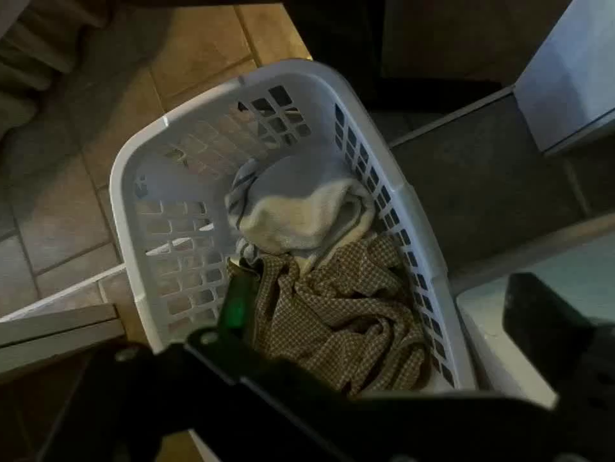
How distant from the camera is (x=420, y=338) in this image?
72.4 centimetres

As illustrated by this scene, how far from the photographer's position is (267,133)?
0.804 meters

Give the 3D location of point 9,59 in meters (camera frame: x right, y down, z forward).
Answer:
(-0.872, -0.502, 1.353)

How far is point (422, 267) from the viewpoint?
0.618 metres

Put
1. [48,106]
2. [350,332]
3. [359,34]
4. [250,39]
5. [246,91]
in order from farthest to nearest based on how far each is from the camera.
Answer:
[48,106] → [250,39] → [359,34] → [350,332] → [246,91]

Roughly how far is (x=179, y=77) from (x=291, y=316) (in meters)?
0.929

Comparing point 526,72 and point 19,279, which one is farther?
point 19,279

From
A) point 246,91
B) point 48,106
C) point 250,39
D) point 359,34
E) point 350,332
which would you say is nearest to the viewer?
point 246,91

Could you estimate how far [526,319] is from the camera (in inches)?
5.86

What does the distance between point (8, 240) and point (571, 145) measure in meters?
1.614

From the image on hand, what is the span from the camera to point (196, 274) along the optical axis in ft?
2.687

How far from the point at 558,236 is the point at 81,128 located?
1.372 m

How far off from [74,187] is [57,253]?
220mm

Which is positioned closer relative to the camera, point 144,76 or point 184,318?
point 184,318

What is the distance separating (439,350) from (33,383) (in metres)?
0.686

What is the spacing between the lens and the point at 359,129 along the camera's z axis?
2.065 ft

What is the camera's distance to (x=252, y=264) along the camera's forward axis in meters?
0.828

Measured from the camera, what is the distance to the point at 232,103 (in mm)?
695

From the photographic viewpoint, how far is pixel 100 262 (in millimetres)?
1447

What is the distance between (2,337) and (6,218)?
1032 millimetres

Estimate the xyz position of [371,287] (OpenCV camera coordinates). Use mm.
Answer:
(102, 90, 748)

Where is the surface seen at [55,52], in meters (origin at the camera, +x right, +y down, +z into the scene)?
(-0.757, -0.536, 1.391)

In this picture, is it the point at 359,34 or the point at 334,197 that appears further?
the point at 359,34
